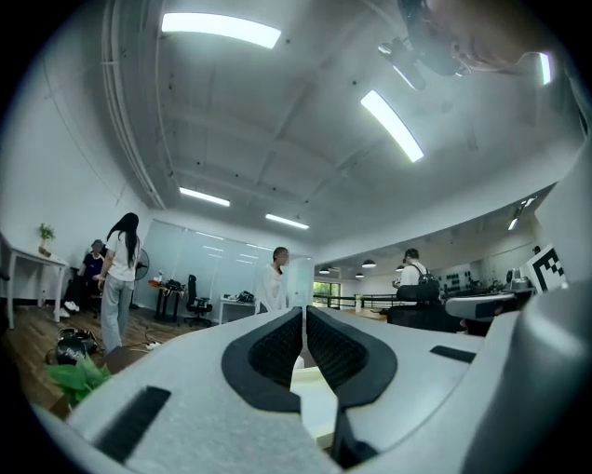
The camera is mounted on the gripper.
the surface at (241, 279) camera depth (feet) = 12.4
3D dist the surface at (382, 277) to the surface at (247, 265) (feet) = 19.9
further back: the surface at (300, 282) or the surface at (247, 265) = surface at (300, 282)
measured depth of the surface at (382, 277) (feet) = 19.8
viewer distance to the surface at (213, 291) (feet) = 10.9
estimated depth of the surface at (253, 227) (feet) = 14.5
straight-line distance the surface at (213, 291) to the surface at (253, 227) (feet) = 7.3
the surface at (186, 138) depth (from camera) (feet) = 7.5
